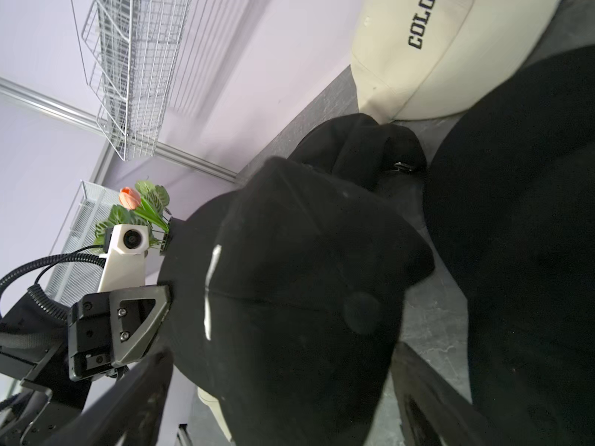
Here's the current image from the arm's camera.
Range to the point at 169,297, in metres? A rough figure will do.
0.21 metres

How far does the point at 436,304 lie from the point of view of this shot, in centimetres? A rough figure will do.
23 centimetres

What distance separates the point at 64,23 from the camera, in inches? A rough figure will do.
16 inches

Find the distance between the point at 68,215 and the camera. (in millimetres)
615 millimetres

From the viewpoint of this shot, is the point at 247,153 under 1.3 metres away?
yes

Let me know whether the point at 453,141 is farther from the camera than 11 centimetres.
yes

